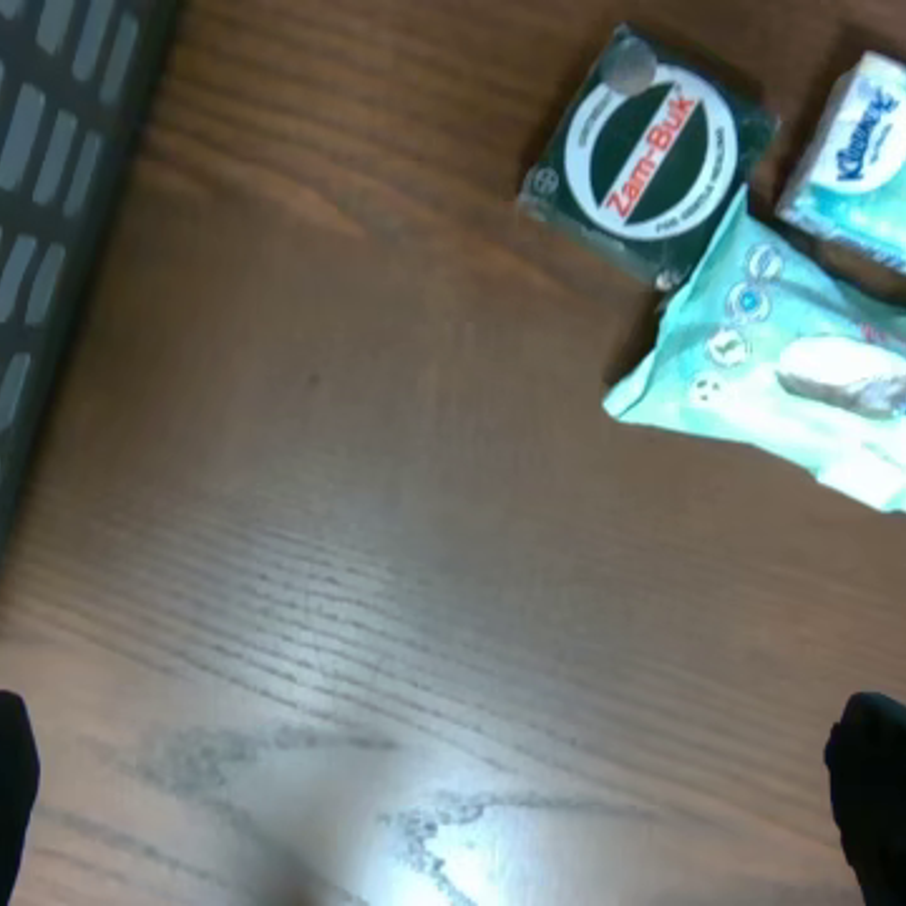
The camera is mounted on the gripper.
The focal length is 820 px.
Question: As pictured, is the teal wipes packet at pixel x=821, y=378 to the right or the left of the gripper fingers?
Answer: Right.

Question: Left or right: which way does the round dark green tin at pixel x=650, y=154 travel to reach the teal wipes packet at pixel x=821, y=378 in this shot?
Answer: Right.

Question: Based on this camera view, which vertical direction (up or down) moves the gripper away from the round dark green tin at pixel x=650, y=154?
Answer: Down.

Question: The teal wipes packet at pixel x=821, y=378 is the goal: which vertical direction on screen gets the round dark green tin at pixel x=650, y=154 there?
Answer: Down.

